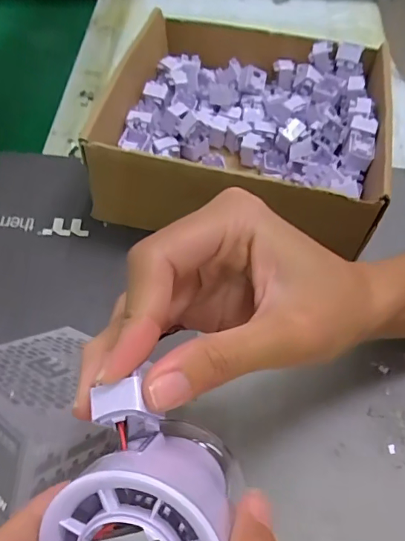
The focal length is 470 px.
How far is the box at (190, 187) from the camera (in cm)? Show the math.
Endpoints: (81, 132), (392, 181)
Real span ~ 25.2 cm
Apparent span = sqrt((392 - 81)**2 + (181 - 132)**2) = 315 px
Distance = focal length * real span / apparent span = 470 * 25.2 / 315 = 37.6 cm
